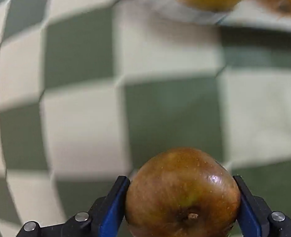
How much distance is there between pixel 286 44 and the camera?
0.413 feet

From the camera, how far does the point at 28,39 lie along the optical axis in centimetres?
16.6

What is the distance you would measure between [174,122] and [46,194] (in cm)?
14.7

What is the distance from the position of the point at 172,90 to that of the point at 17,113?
161mm

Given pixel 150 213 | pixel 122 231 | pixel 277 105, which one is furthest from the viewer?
pixel 122 231

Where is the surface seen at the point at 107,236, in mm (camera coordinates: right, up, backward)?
(-20, -54, -76)

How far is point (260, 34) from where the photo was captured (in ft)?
0.426

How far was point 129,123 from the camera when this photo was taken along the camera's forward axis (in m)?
0.150

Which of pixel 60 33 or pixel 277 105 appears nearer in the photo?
pixel 277 105

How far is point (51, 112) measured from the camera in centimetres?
16.2

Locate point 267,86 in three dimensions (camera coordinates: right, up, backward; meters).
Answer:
(0.098, 0.028, -0.131)

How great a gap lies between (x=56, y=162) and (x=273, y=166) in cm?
19.5

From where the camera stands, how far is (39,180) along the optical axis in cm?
16.7

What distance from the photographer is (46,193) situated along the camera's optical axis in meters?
0.167

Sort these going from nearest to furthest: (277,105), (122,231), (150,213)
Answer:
(150,213) → (277,105) → (122,231)

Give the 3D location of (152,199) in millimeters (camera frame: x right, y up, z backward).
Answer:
(2, -36, -80)

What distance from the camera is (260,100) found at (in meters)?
0.132

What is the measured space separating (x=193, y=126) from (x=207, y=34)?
75 millimetres

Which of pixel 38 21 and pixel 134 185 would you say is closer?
pixel 134 185

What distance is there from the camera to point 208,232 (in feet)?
0.252

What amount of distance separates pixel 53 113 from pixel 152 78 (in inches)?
3.79

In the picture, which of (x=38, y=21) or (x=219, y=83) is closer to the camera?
(x=219, y=83)

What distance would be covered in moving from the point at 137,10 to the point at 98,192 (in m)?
0.160
